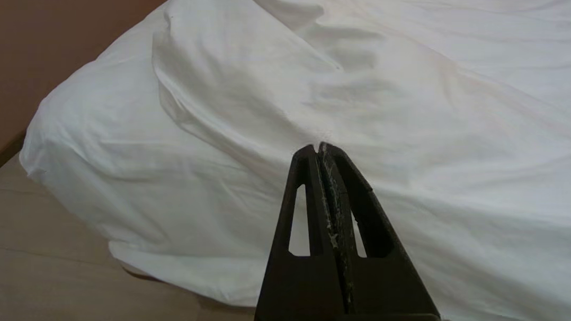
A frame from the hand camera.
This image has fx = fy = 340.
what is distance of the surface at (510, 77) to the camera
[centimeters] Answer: 44.1 centimeters
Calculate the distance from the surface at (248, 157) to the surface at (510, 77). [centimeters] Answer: 36.0 centimeters
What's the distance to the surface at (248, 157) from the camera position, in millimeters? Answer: 390 millimeters
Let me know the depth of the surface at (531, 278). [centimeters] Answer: 30.6 centimeters
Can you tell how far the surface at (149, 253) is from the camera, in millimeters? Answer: 574 millimeters
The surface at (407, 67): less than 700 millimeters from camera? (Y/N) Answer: Y
